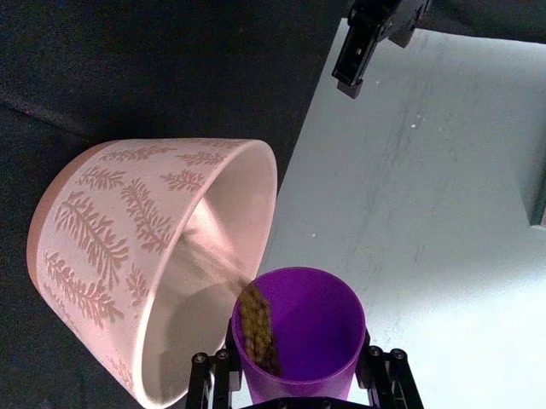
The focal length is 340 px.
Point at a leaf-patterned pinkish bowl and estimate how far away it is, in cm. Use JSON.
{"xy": [93, 222], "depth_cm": 12.8}
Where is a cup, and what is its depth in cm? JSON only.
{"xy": [313, 324], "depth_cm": 16.6}
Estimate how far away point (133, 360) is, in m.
0.115
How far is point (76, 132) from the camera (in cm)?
15.4
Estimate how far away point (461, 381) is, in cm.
70.3
